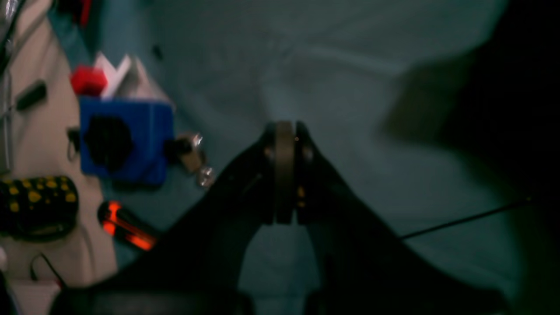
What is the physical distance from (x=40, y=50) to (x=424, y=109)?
616mm

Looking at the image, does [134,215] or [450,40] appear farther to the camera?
[134,215]

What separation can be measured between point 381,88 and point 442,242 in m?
0.13

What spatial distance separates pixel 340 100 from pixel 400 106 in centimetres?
5.0

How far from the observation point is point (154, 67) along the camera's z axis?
307 mm

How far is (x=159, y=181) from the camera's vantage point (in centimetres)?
28.1

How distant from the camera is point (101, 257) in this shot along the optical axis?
37.4cm

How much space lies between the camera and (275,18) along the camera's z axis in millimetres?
236

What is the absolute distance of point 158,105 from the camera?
0.894ft

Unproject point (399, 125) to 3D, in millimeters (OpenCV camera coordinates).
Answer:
(95, -29, 195)

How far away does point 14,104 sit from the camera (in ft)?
1.47

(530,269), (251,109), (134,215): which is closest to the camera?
(530,269)

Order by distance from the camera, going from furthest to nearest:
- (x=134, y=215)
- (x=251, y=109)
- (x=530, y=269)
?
1. (x=134, y=215)
2. (x=251, y=109)
3. (x=530, y=269)

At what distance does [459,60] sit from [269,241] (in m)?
0.23

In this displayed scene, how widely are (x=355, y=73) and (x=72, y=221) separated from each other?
47.7 centimetres

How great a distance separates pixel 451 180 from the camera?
0.18m

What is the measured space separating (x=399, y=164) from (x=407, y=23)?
11.4 centimetres

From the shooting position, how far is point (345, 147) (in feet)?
0.70

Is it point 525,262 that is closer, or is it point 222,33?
point 525,262

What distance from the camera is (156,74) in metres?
0.31

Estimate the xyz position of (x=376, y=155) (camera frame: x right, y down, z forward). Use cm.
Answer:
(7.9, -0.4, 20.4)

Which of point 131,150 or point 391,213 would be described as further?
point 131,150

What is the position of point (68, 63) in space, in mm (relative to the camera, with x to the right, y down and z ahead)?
(-353, -158, 381)
